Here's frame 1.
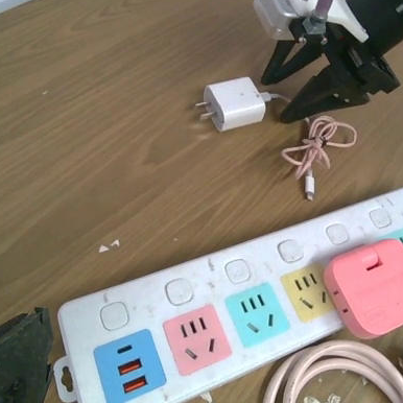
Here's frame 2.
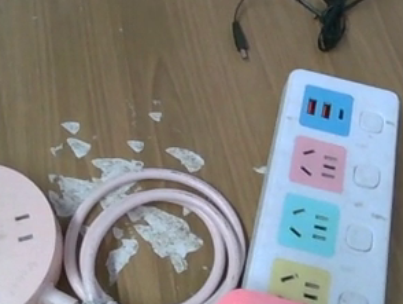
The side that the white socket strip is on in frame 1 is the left.
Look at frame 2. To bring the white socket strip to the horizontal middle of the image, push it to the left.
